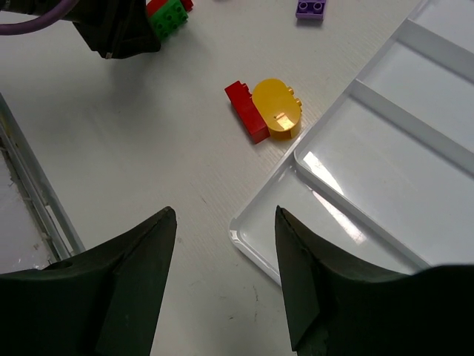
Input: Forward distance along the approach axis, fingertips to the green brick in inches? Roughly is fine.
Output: 12 inches
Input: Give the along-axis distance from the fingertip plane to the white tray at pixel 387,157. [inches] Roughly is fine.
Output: 5 inches
